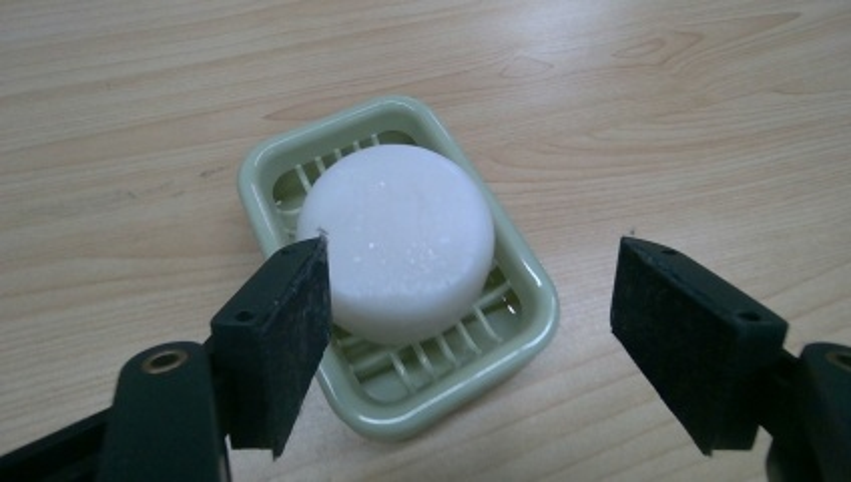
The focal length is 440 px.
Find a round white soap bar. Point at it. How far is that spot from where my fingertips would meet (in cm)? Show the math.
Where the fingertips would meet: at (462, 270), depth ≈ 11.4 cm
Round white soap bar: at (394, 203), depth ≈ 13.8 cm
Forward = object depth − fingertip depth = 13.8 − 11.4 = 2.4 cm
Right of the fingertips ≈ -1.9 cm
Down from the fingertips ≈ -1.9 cm
Distance = √(forward² + right² + down²) = √(2.4² + (-1.9)² + (-1.9)²) = 3.6 cm
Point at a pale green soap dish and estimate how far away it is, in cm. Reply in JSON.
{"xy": [394, 386], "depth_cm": 15.3}
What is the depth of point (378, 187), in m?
0.140
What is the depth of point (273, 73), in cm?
22.9
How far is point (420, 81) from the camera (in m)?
0.231
